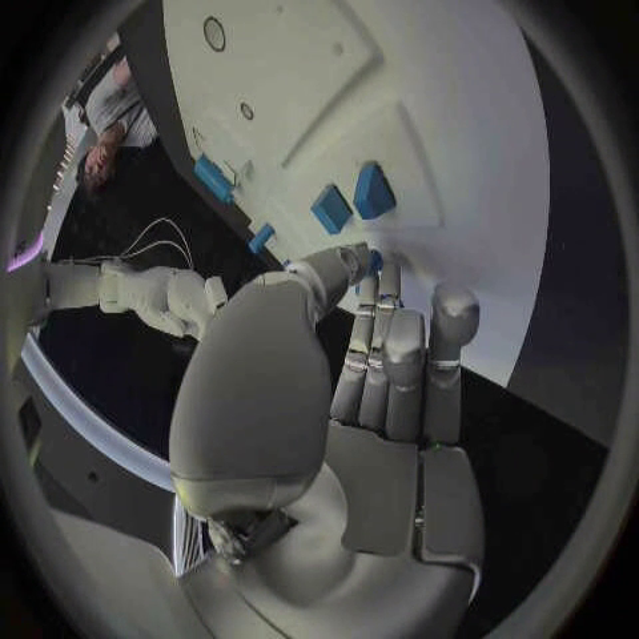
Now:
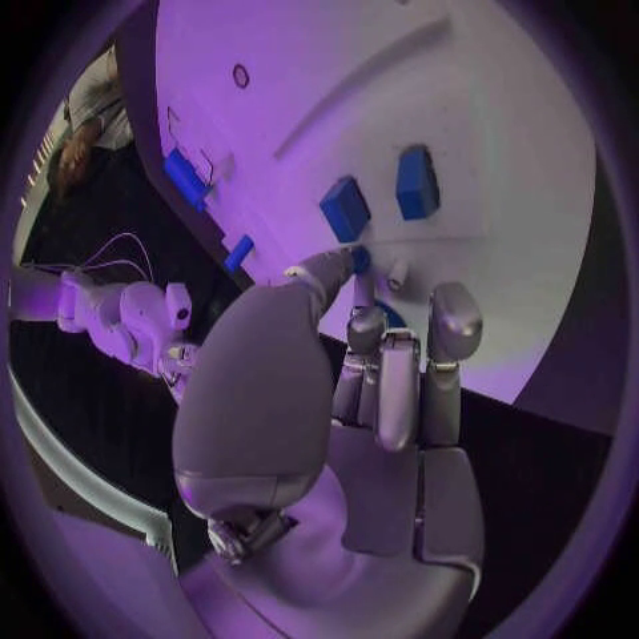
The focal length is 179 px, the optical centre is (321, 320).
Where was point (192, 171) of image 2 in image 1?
[218, 172]
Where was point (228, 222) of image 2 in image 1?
[252, 212]
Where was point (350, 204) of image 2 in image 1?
[333, 206]
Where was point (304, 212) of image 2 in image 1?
[308, 207]
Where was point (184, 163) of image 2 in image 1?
[211, 165]
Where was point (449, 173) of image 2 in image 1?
[398, 178]
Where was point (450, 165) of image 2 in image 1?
[398, 172]
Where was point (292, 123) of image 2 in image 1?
[288, 146]
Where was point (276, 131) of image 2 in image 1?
[279, 150]
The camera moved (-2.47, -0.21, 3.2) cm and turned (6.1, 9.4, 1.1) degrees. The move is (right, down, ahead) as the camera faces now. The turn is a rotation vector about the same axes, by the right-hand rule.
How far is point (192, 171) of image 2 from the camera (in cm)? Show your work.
In image 1: (218, 172)
Lens distortion: too large to triangulate
Estimated depth ~ 14.0 cm
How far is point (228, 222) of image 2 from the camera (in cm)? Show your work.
In image 1: (252, 212)
Lens distortion: too large to triangulate
Estimated depth ~ 21.4 cm
